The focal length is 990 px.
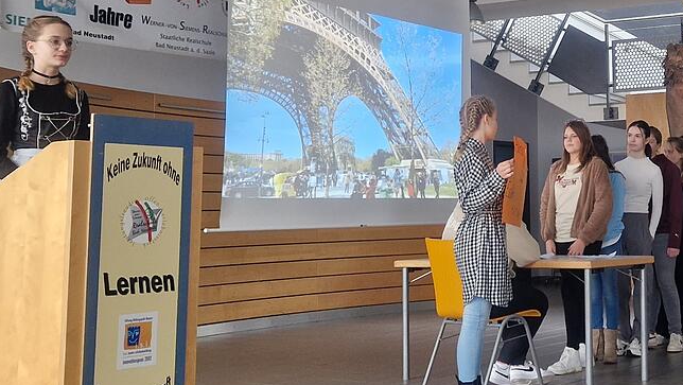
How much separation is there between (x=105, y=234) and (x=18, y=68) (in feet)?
14.6

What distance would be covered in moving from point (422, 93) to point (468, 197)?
5.93 meters

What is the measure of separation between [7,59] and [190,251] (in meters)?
4.28

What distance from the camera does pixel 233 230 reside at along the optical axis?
8.57 meters

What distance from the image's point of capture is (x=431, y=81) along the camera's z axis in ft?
34.5

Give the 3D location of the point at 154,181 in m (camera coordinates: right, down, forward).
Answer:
(-0.54, -0.03, 2.83)

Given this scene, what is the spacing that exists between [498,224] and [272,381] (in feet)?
6.55

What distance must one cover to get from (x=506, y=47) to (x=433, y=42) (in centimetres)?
353

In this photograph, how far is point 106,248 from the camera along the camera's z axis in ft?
8.91

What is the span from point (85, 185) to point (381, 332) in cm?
605

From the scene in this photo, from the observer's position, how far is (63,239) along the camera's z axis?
269 cm

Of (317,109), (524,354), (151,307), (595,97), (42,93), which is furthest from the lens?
(595,97)

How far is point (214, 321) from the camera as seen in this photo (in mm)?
8551

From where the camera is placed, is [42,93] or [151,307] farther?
[42,93]

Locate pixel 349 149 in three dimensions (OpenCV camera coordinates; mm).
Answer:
(78, -423, 9599)

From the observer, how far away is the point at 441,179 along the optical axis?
10.8 meters

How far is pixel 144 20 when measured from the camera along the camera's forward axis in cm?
729

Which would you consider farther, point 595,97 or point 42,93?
point 595,97

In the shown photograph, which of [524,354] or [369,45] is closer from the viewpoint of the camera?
[524,354]

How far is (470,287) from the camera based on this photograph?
463 cm

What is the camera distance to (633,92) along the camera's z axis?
12745 mm

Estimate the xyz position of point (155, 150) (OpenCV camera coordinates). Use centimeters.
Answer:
(-53, -12, 284)

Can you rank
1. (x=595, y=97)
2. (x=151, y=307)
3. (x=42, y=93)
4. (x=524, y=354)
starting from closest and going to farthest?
(x=151, y=307)
(x=42, y=93)
(x=524, y=354)
(x=595, y=97)
